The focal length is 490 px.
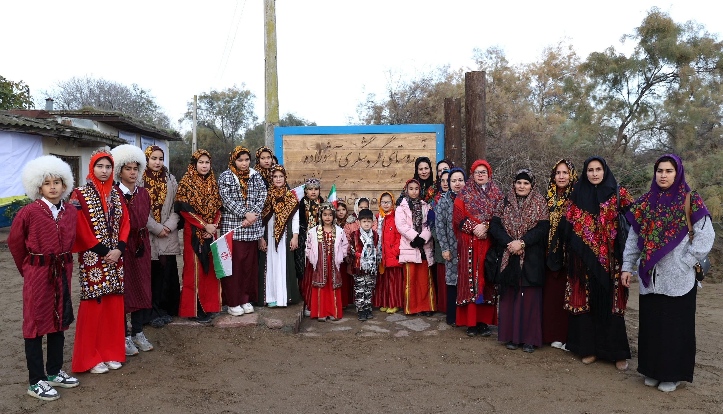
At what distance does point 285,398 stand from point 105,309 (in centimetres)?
159

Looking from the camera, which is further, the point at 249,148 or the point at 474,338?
the point at 249,148

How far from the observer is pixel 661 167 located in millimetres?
3494

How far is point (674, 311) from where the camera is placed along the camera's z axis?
346cm

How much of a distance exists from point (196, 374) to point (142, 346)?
2.59 ft

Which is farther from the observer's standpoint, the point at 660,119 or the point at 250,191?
the point at 660,119

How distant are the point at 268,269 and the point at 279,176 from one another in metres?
1.00

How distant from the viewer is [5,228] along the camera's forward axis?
1298 cm

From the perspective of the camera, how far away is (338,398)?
339cm

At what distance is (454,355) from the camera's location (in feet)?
14.0

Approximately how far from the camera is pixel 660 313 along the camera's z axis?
352 centimetres

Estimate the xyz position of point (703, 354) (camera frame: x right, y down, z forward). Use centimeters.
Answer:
(298, 129, 430)

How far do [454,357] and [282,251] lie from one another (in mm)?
2129

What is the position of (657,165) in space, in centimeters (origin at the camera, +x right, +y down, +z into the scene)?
(212, -29, 354)

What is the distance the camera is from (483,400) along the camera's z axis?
3.35 meters

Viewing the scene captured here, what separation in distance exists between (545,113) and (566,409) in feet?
58.9

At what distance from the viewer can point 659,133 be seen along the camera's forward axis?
31.6 feet

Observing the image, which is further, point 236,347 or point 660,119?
point 660,119

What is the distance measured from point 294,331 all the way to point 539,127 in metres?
10.3

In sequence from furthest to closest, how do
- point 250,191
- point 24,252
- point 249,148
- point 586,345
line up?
point 249,148, point 250,191, point 586,345, point 24,252

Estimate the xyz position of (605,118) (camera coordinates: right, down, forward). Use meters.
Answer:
(4.82, -1.76, 9.79)

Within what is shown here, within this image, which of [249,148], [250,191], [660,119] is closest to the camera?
[250,191]

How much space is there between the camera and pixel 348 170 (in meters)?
6.38
